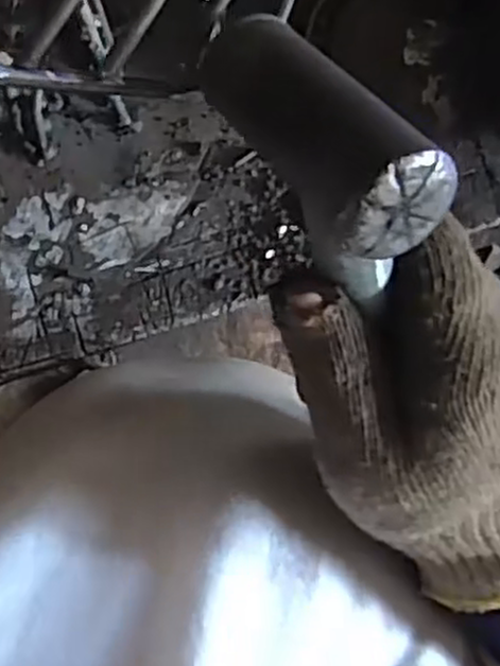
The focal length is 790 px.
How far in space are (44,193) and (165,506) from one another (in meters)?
0.217

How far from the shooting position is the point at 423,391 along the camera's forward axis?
0.242 meters

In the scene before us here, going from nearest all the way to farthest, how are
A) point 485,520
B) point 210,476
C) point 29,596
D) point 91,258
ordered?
point 29,596 < point 485,520 < point 210,476 < point 91,258

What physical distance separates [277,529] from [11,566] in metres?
0.090

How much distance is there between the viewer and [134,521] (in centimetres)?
27.5

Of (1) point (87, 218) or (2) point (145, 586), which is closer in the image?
(2) point (145, 586)

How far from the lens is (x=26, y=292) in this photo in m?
0.424

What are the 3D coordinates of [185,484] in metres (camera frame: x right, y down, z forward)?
(-0.024, 0.053, 0.296)

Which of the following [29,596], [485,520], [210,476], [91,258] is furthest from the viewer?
[91,258]

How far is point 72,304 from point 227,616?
22.6cm

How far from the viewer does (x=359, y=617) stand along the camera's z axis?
280mm

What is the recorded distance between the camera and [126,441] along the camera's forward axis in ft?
1.048

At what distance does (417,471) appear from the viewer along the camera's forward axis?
246mm

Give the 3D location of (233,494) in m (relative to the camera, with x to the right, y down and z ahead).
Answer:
(-0.007, 0.056, 0.292)

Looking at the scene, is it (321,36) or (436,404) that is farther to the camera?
(321,36)

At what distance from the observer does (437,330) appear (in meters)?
0.237

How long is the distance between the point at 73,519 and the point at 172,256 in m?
0.193

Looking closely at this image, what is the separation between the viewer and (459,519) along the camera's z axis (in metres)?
0.259

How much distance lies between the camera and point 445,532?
26.4 centimetres

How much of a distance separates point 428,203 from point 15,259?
0.989 ft

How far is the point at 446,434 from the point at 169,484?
104 millimetres

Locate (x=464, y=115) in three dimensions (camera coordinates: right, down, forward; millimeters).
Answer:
(126, -128, 458)

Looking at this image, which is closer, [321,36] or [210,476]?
[210,476]
